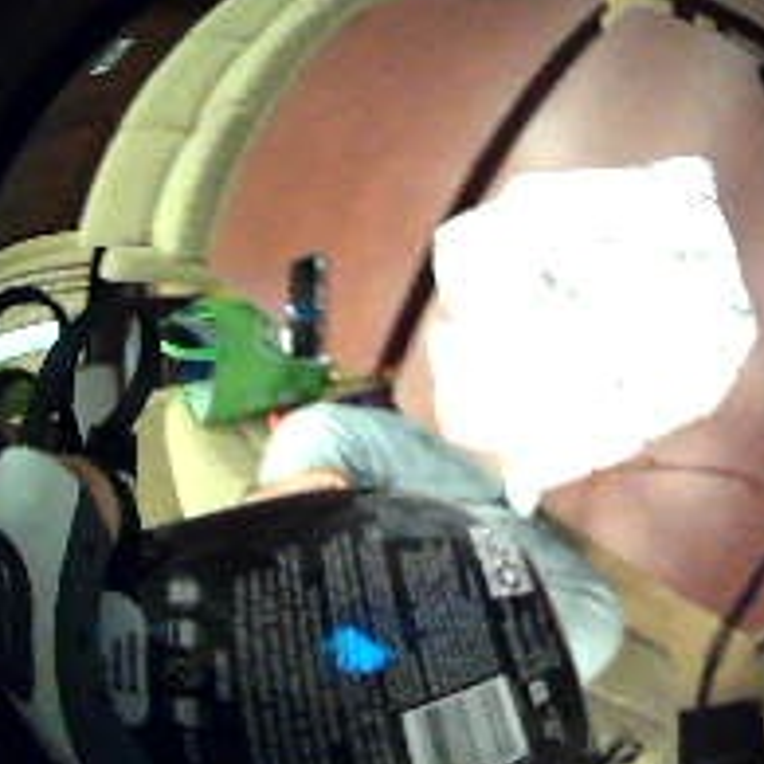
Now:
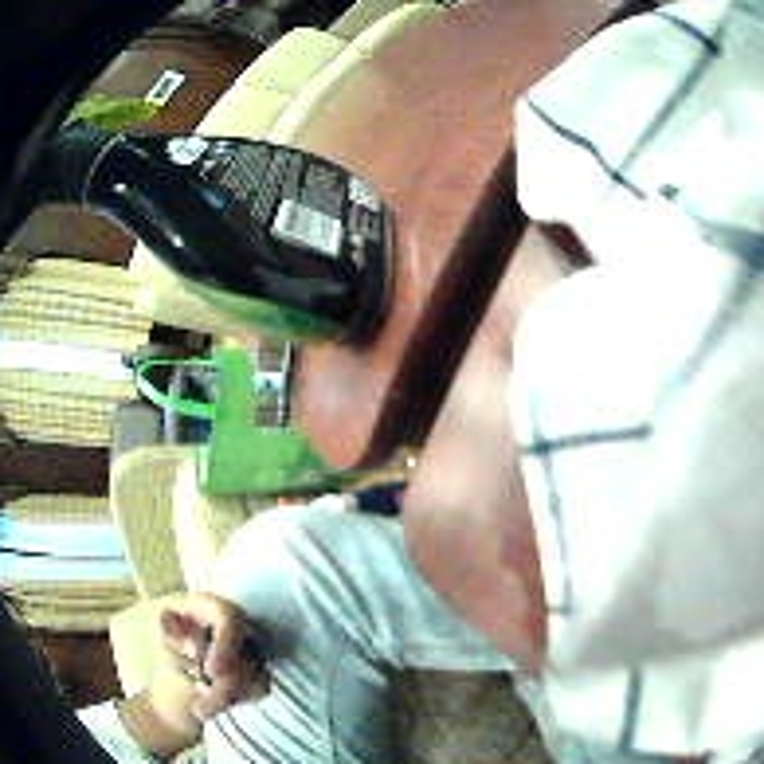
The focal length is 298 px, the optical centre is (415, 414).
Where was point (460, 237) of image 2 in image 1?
[408, 277]
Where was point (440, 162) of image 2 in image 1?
[399, 224]
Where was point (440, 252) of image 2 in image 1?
[400, 283]
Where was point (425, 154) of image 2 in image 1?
[390, 212]
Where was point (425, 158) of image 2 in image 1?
[390, 216]
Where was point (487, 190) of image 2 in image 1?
[421, 256]
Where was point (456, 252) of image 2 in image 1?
[407, 284]
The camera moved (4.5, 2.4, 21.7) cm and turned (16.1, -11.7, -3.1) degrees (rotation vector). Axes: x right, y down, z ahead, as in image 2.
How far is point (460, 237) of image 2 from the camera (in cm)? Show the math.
Match in image 1: (408, 277)
Lens distortion: too large to triangulate
Depth by eye ≈ 12.6 cm
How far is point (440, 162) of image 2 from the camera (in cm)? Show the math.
Match in image 1: (399, 224)
Lens distortion: too large to triangulate
Depth by eye ≈ 14.3 cm
